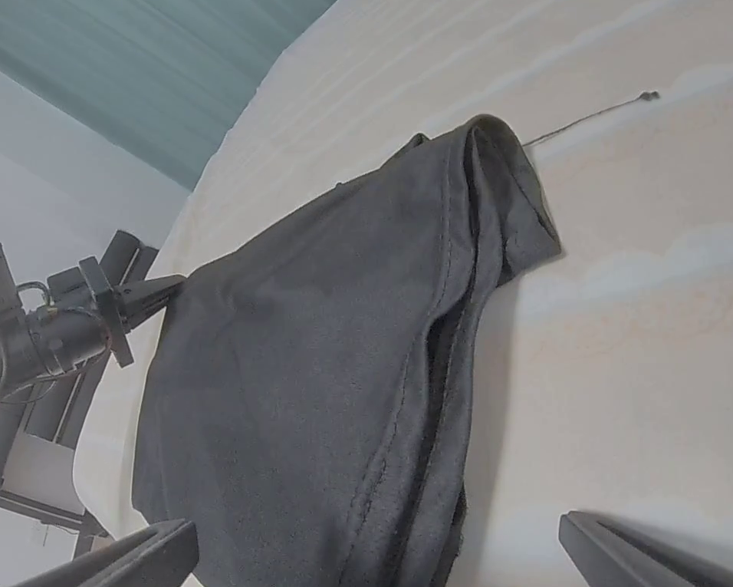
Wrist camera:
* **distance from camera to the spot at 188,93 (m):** 1.78
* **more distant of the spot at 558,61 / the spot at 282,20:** spot at 282,20
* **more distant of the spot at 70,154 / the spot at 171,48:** spot at 70,154
